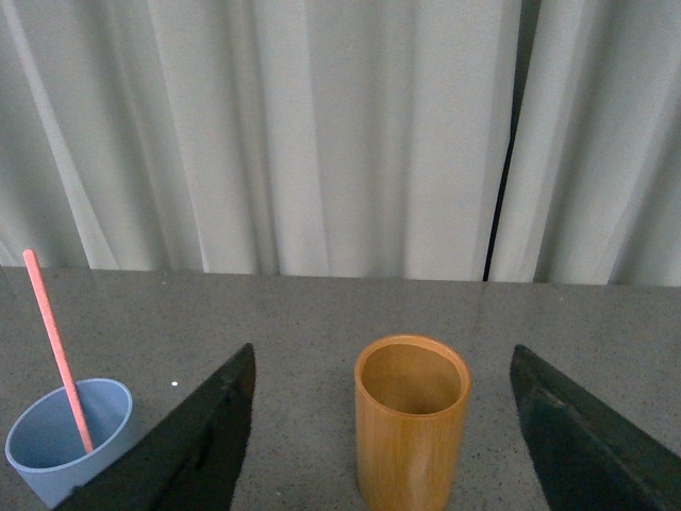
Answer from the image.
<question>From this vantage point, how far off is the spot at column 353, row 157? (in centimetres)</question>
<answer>56.2</answer>
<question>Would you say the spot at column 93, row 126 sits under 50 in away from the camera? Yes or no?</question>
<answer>Yes</answer>
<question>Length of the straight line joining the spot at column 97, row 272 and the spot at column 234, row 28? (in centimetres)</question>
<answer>43.9</answer>
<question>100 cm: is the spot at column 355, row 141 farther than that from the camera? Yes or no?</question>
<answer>No</answer>
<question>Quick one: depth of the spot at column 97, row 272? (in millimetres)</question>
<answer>686</answer>
